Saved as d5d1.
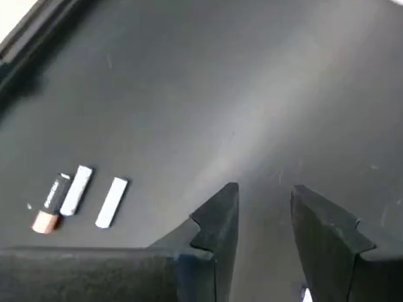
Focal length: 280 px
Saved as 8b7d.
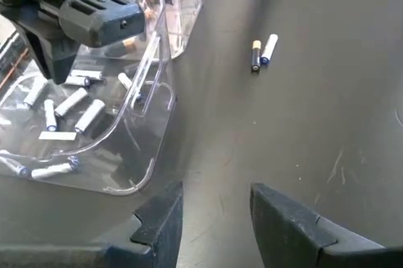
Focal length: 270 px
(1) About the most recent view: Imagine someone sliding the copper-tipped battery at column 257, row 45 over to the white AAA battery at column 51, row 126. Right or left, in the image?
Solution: Left.
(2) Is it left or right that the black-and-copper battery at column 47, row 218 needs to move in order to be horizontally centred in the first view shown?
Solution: Right.
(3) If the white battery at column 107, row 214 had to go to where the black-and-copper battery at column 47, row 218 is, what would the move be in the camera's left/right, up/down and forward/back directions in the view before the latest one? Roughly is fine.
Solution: Left: 5 cm / down: 0 cm / back: 1 cm.
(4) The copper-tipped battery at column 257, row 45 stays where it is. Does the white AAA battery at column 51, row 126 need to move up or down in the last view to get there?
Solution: Up.
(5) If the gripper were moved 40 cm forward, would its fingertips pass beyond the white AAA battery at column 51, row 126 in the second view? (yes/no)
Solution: Yes.
